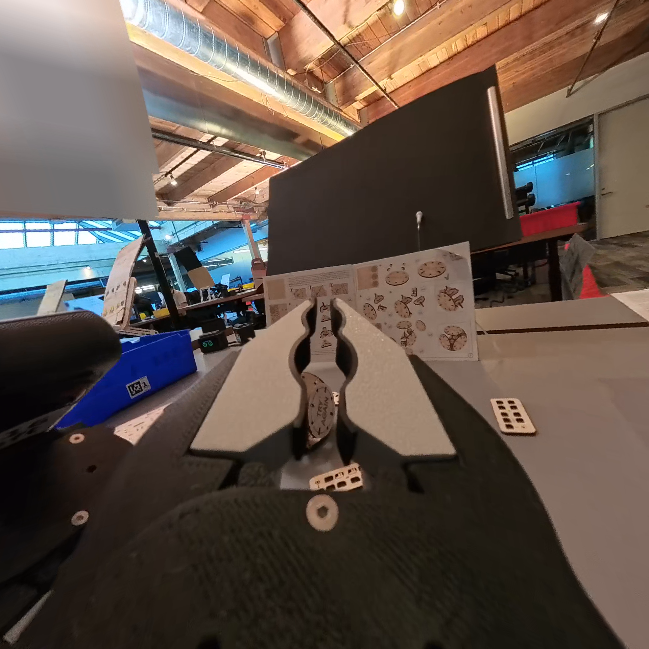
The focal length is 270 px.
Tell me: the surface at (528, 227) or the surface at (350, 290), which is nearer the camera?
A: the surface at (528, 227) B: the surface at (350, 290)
B
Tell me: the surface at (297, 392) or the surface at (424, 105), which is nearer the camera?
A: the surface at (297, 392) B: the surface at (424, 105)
A
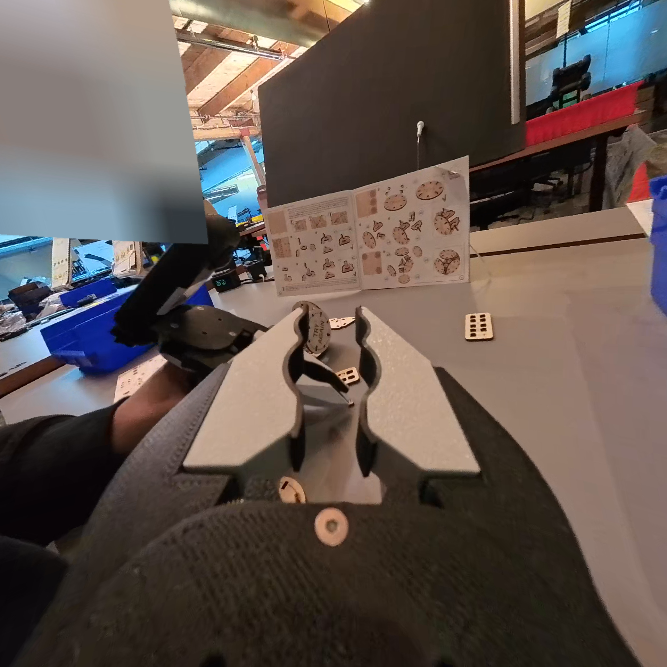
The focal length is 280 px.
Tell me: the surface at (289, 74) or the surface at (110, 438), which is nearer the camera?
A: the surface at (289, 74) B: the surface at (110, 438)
B
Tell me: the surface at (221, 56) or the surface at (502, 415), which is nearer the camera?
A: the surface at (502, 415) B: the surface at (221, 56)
A
